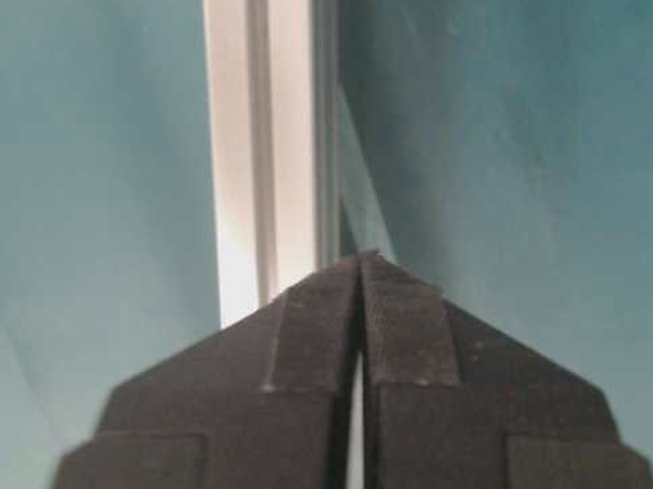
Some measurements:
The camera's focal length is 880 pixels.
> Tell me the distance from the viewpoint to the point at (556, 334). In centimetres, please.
30.5 centimetres
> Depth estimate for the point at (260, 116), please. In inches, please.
9.4 inches
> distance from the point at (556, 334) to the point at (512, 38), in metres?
0.102 metres
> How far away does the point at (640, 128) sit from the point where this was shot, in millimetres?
281 millimetres
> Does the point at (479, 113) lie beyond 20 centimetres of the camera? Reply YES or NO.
YES
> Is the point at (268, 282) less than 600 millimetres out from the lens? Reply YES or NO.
YES
